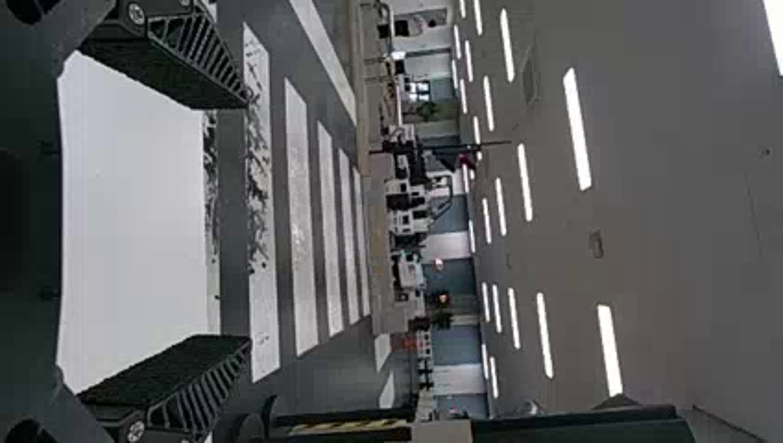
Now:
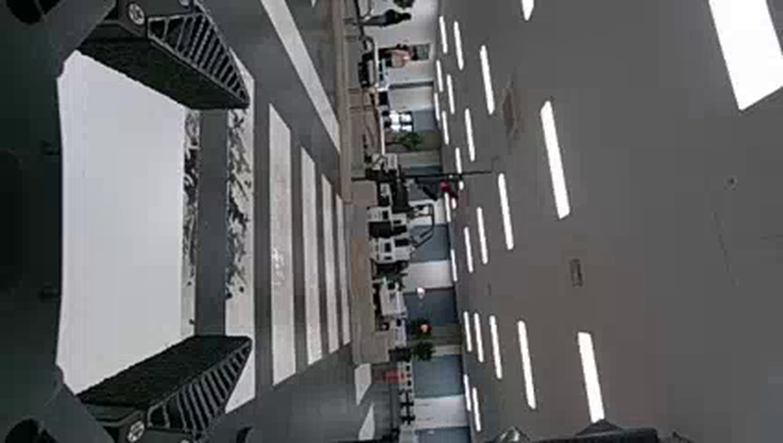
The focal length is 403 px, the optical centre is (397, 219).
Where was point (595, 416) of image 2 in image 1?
[613, 389]
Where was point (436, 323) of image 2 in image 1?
[455, 294]
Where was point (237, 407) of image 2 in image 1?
[264, 376]
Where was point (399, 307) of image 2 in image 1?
[418, 278]
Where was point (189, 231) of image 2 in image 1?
[210, 209]
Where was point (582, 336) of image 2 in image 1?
[602, 309]
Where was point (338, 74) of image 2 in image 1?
[354, 45]
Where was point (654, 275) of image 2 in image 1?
[678, 250]
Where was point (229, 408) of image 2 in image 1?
[257, 378]
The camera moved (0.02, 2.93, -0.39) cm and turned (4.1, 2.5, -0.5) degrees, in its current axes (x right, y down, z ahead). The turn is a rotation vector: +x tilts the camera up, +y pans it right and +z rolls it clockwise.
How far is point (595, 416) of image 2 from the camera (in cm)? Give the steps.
In image 1: (613, 389)
Lens distortion: small
Without the rotation = (613, 389) rotated by (-4.1, -2.5, 0.5) degrees = (596, 422)
Disparity in y = 422 - 416 = 6 px, too small to triangulate
Estimated depth: about 375.9 cm
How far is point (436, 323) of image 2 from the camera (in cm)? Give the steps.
In image 1: (455, 294)
Lens distortion: small
Without the rotation = (455, 294) rotated by (-4.1, -2.5, 0.5) degrees = (437, 324)
Disparity in x = 437 - 436 = 1 px, too small to triangulate
Estimated depth: about 1362.4 cm
